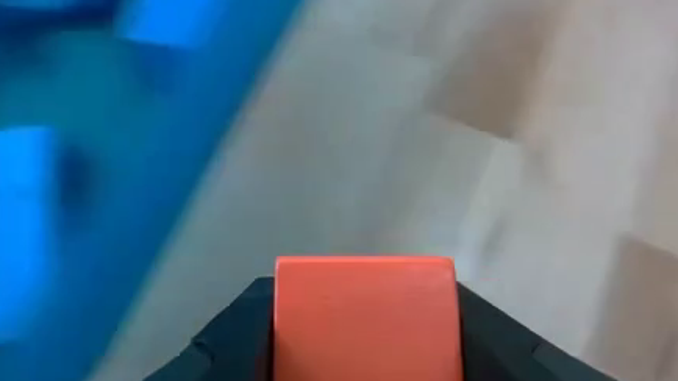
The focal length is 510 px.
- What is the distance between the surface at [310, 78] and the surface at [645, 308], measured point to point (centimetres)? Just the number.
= 14
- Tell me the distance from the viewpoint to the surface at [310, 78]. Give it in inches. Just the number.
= 8
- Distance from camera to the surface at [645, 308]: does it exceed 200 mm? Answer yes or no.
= No
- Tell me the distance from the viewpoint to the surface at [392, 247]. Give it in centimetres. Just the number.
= 17
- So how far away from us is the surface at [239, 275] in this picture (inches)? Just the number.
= 7
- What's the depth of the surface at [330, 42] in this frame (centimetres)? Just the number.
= 21
